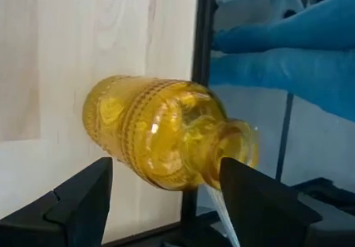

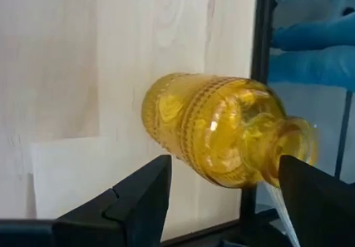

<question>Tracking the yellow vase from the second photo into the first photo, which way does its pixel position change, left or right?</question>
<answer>left</answer>
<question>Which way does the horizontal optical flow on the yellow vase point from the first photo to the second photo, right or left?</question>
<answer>right</answer>
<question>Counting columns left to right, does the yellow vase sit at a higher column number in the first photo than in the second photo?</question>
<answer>no</answer>
